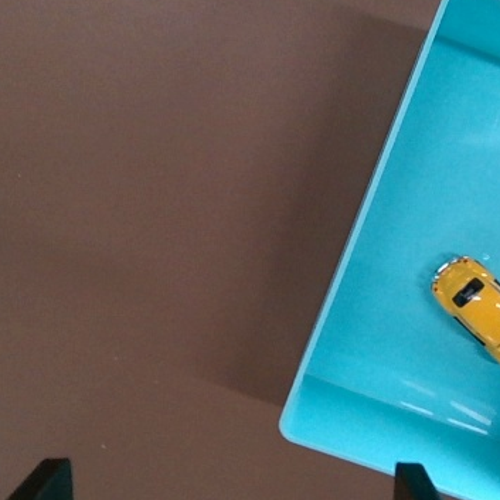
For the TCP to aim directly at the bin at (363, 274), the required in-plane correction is 9.0 centimetres to the right and 2.6 centimetres up.
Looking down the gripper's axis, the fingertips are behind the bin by 30.8 centimetres.
